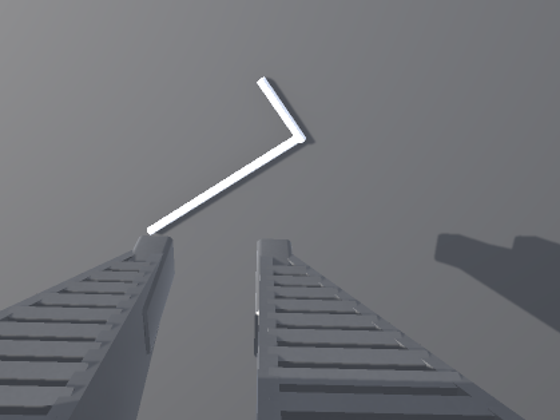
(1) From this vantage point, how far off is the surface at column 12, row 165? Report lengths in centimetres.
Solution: 15.9 cm.
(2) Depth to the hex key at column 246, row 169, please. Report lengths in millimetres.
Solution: 158 mm.
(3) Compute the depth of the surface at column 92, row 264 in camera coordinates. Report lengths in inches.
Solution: 7.1 in.
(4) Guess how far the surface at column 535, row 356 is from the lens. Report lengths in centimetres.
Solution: 20.6 cm.
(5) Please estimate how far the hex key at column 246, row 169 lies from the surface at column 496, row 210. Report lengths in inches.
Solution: 3.7 in.
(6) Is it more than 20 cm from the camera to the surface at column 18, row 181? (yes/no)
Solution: No.
